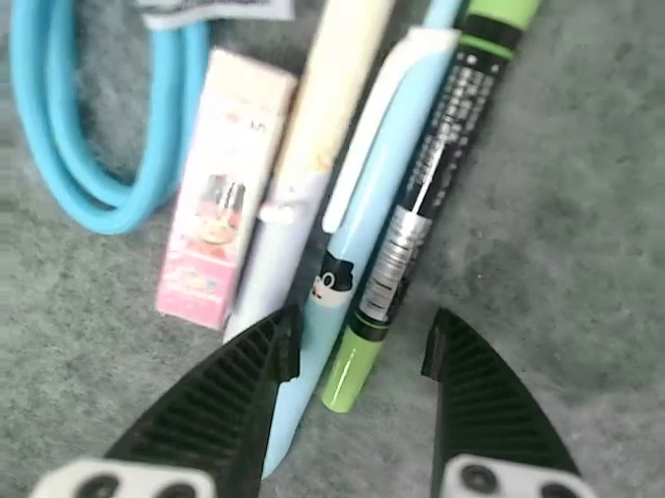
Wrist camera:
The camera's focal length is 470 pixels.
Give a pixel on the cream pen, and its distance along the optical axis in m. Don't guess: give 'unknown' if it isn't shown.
(x=312, y=125), 0.097 m
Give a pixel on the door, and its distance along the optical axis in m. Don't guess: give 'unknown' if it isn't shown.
unknown
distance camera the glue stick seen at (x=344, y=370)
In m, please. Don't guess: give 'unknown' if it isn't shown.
unknown
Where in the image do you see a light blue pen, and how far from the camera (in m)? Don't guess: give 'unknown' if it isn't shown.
(x=358, y=233), 0.111 m
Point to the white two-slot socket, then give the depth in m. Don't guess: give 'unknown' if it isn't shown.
unknown
